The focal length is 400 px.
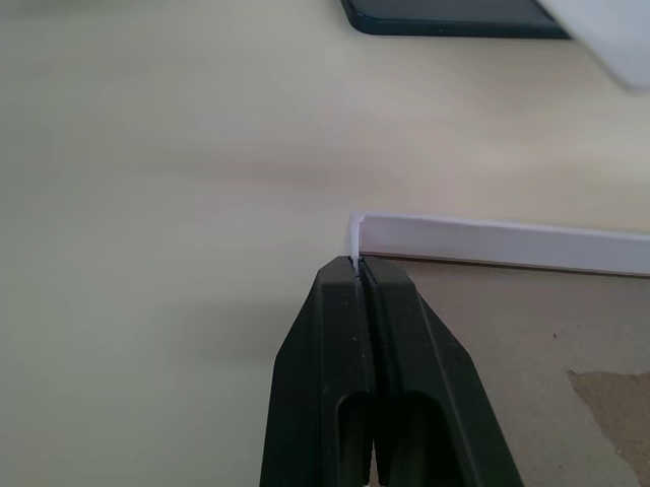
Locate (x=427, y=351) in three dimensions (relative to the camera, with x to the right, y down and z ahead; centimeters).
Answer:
(1.6, 1.7, 6.2)

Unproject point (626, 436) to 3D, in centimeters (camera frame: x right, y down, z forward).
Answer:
(8.1, 5.1, 10.6)

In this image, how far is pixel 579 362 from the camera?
11.3 centimetres

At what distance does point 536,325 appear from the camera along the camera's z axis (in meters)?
0.117

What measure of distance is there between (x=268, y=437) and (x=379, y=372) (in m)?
0.019

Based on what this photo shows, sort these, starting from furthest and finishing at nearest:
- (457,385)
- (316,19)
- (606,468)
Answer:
1. (316,19)
2. (606,468)
3. (457,385)

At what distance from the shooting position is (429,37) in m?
0.225

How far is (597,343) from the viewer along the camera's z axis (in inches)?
4.60

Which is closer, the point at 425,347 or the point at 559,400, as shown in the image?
the point at 425,347

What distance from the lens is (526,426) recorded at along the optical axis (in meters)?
0.103

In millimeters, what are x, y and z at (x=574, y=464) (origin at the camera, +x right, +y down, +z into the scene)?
(63, 56, 100)

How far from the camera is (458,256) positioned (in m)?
0.119

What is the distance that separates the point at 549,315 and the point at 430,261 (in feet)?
0.128

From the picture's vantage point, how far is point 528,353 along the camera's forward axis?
11.2 centimetres

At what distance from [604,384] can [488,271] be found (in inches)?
1.70

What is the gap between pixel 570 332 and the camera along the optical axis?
0.117 m

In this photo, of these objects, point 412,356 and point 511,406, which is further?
point 511,406

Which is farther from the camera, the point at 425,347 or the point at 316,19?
the point at 316,19

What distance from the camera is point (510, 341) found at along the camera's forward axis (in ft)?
0.371

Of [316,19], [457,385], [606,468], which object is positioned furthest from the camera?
[316,19]

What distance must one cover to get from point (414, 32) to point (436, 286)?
168 mm

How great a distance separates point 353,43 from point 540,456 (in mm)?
199

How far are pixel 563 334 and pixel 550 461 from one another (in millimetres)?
35
